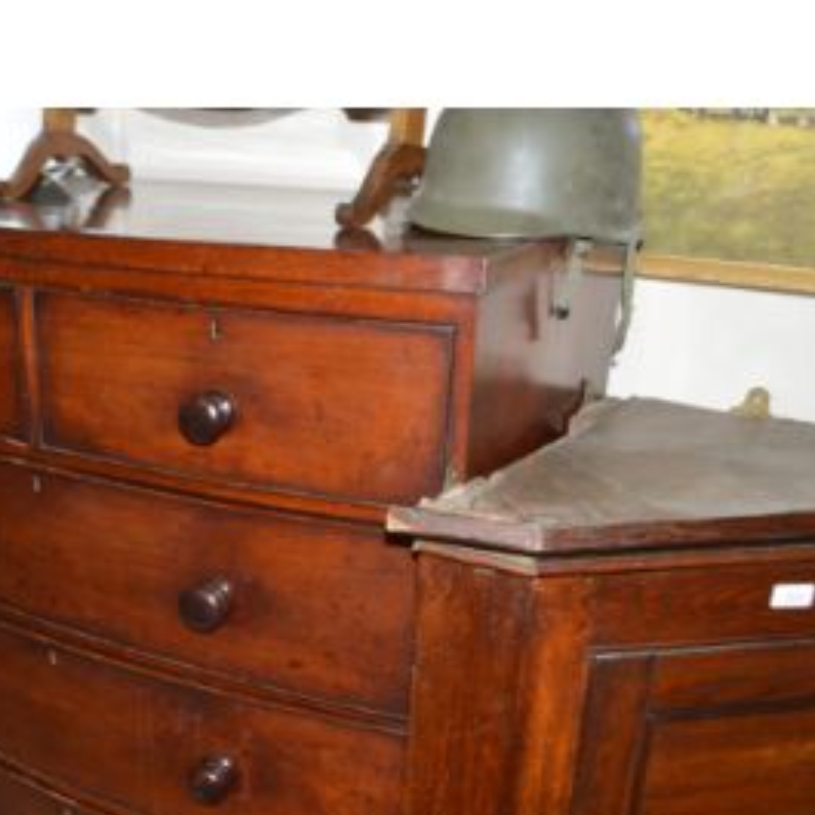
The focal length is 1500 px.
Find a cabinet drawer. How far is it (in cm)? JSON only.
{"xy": [139, 561], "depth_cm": 186.5}
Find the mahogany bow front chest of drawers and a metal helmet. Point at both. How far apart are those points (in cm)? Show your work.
Mahogany bow front chest of drawers: at (173, 567), depth ~ 183.8 cm
Metal helmet: at (533, 176), depth ~ 174.9 cm
Difference in the image plane ~ 62.2 cm
Depth difference = 183.8 - 174.9 = 8.9 cm
Total distance = sqrt(difference in the image plane**2 + depth difference**2) = sqrt(62.2**2 + 8.9**2) = 62.8 cm
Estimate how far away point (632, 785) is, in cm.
172.3
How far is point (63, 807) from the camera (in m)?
2.116
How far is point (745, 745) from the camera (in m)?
1.721
